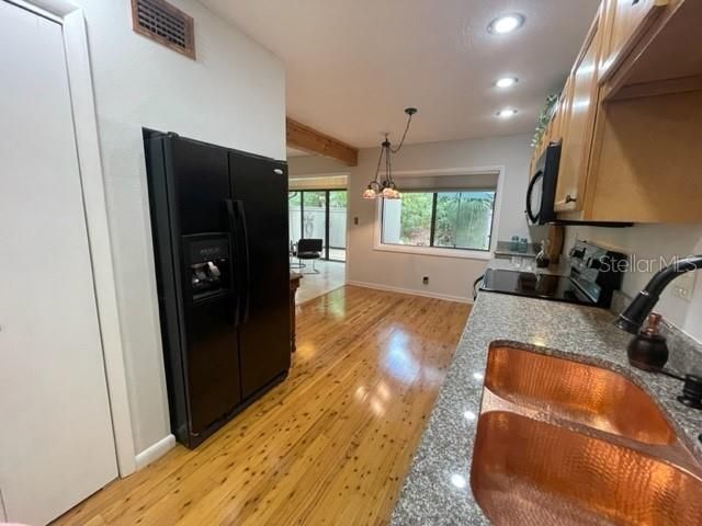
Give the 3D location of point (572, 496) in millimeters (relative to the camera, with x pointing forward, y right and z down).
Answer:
(765, 566, 599)

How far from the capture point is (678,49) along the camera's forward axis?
0.67 m

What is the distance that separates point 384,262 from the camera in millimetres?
5383

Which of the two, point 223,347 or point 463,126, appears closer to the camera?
point 223,347

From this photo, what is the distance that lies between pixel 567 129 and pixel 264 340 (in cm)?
213

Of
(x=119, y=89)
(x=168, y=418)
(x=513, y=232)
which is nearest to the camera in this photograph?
(x=119, y=89)

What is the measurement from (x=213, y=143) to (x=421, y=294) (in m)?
4.10

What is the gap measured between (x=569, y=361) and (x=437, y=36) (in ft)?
6.48

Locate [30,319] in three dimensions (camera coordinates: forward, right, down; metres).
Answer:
(1.19, -1.27, 0.22)

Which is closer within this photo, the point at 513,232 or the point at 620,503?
the point at 620,503

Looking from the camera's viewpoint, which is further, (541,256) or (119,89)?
(541,256)

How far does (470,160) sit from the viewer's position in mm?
4410

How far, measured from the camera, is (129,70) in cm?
141

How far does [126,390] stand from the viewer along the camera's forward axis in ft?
4.99

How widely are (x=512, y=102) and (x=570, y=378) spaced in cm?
283

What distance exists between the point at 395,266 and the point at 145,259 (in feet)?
13.7

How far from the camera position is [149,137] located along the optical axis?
4.88ft

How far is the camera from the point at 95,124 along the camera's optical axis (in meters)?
1.30

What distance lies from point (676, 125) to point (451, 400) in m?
1.02

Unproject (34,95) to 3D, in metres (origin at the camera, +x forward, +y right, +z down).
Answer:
(1.13, -1.20, -0.63)

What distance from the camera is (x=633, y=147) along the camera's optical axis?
93 cm

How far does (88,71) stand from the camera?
1263mm

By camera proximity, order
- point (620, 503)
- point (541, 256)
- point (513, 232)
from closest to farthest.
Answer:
point (620, 503) → point (541, 256) → point (513, 232)
